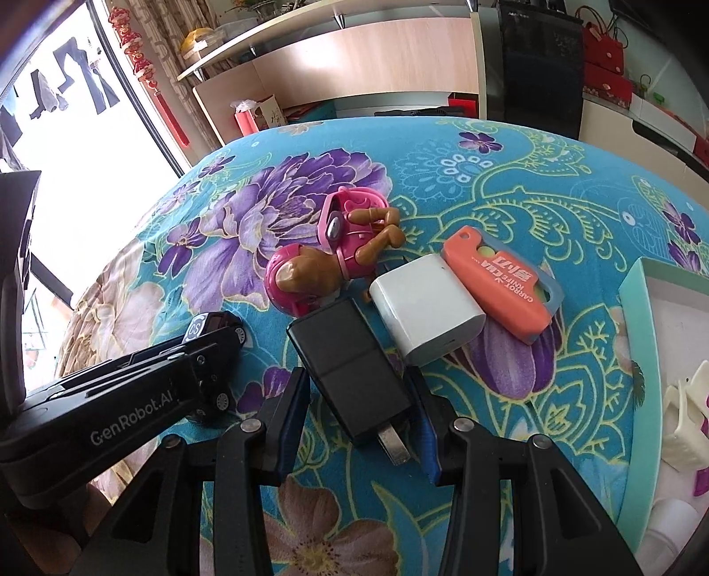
The estimated depth of pixel (x=364, y=188) from the camera is 186 mm.
The estimated depth of pixel (x=227, y=177) from the camera is 298 mm.
The estimated depth of pixel (x=518, y=341) from the camera is 119 mm.
The estimated depth of pixel (x=434, y=239) from the camera is 162 mm.
The estimated depth of pixel (x=328, y=172) from the camera is 236 mm.
The estimated depth of pixel (x=155, y=204) from the camera is 334 mm.
The distance separating pixel (x=364, y=188) and pixel (x=155, y=204) is roughly 369 mm.
The picture puts pixel (x=183, y=445) at a depth of 63 mm.
